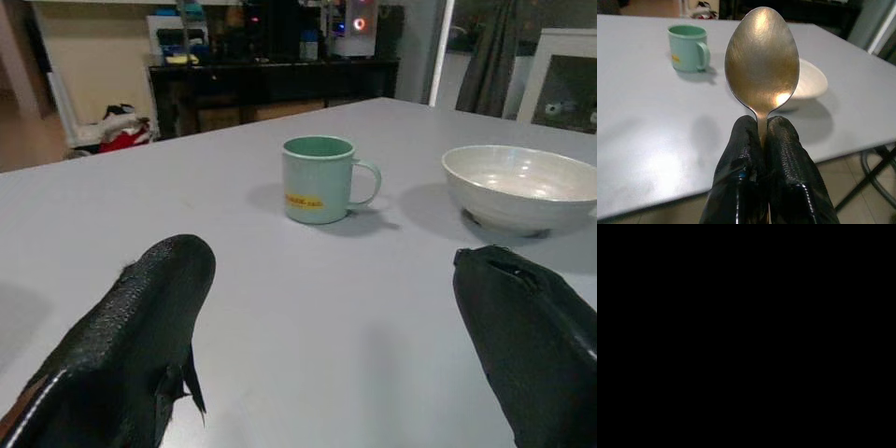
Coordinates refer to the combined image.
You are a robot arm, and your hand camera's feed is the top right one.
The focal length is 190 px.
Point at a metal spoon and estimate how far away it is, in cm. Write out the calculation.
Position in the image: (762, 56)
Endpoints: (731, 90), (796, 48)
Size in pixels = √((796 − 731)² + (90 − 48)²) = 77 px
Actual size ≈ 4.8 cm
Distance = focal length × actual size ÷ size in pixels = 190 × 4.8 ÷ 77 = 11.8 cm
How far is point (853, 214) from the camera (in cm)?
89.2
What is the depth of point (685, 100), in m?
0.340
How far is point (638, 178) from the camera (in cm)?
21.8
